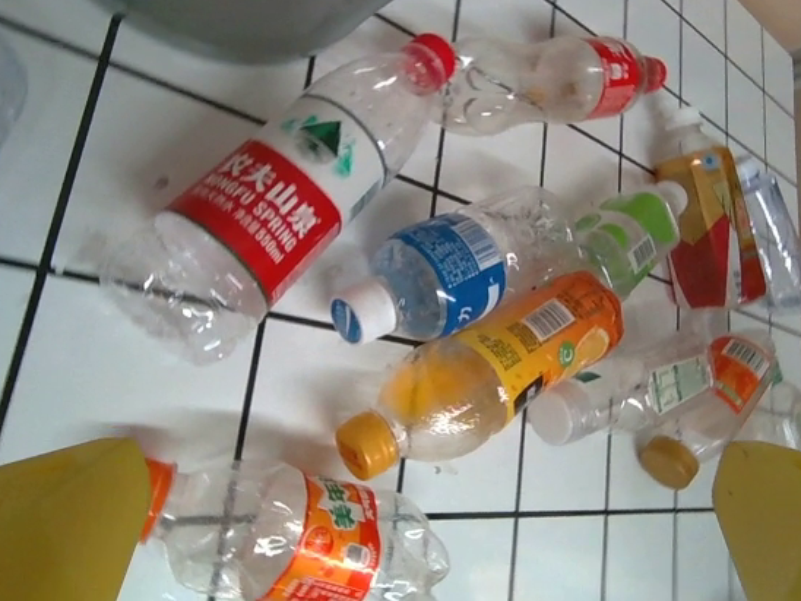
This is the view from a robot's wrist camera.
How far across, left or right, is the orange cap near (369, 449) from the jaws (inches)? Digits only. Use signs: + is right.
-1.1

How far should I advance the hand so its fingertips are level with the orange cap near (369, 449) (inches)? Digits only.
5.4

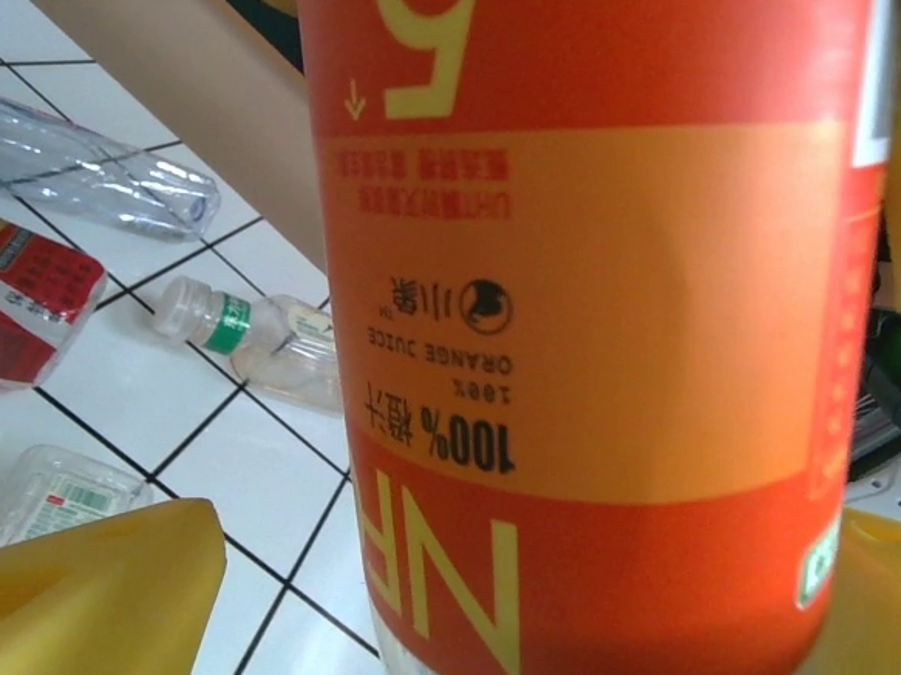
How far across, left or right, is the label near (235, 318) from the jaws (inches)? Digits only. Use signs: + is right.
-7.0

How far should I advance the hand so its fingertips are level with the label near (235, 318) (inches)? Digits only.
11.8

